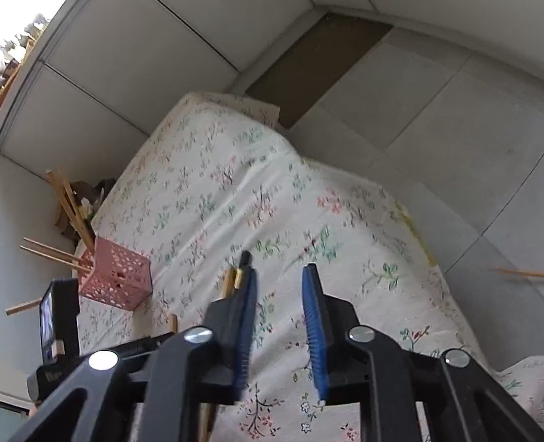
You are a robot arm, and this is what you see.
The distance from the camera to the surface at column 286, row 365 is 0.24 meters.
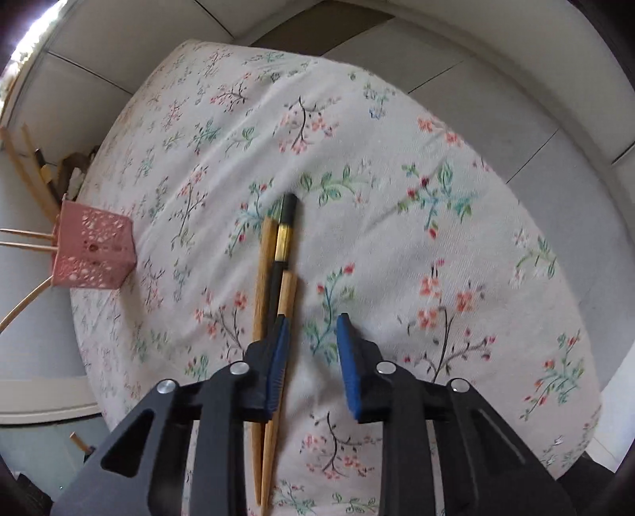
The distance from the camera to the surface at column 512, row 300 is 0.09 meters.
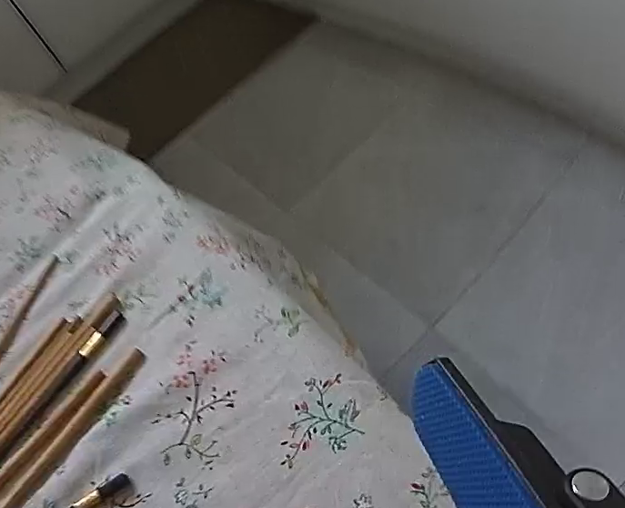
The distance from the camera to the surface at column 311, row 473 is 0.28 meters.
